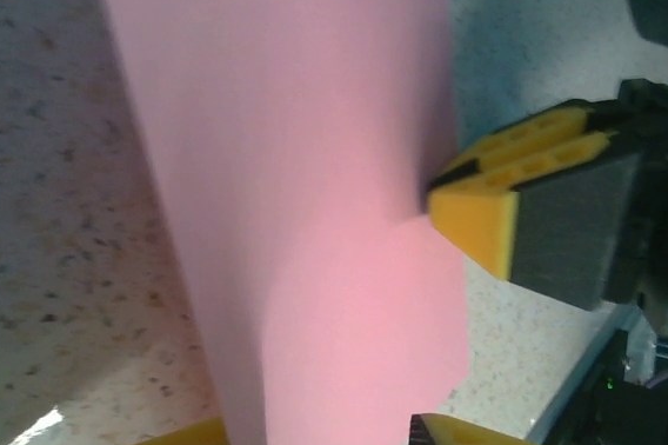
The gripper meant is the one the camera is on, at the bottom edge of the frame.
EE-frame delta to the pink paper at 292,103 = left 1.4 cm, then up 5.5 cm, then forward 7.2 cm
